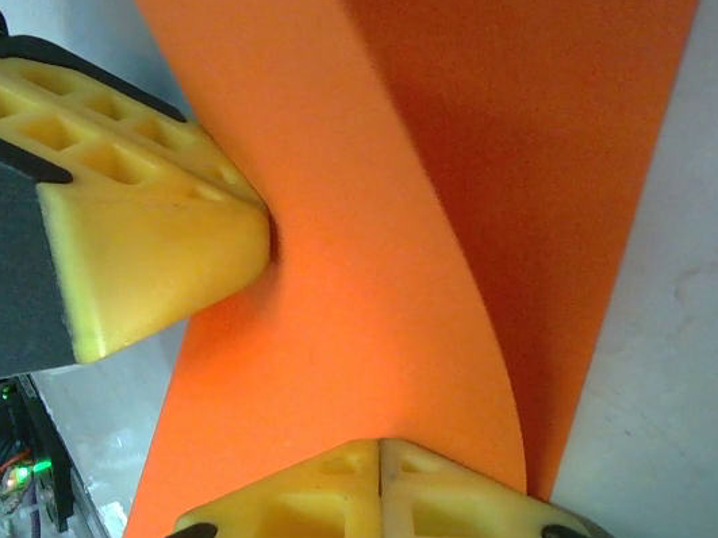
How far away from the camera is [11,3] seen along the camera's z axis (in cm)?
26.5

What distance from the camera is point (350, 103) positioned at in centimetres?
8.5

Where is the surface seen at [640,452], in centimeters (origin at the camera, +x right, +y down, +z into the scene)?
(3.3, 2.1, 6.1)

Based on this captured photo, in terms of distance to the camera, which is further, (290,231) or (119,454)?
(119,454)

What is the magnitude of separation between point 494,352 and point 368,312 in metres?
0.026

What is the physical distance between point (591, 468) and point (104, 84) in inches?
4.83

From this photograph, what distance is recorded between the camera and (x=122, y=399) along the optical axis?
226 mm

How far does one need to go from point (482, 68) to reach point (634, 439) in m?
0.049

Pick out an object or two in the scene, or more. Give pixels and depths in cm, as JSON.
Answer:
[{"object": "sheet", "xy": [403, 195], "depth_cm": 8.0}]

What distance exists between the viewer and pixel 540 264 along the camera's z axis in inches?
2.56

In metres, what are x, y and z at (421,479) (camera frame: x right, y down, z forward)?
(0.009, 0.030, 0.074)

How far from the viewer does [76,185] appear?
8.6 cm

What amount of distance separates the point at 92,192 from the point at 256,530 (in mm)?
58

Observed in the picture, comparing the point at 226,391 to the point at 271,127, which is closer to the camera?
the point at 271,127

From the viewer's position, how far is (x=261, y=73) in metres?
0.102

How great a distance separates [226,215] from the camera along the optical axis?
10.2 centimetres

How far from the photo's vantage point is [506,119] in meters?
0.065
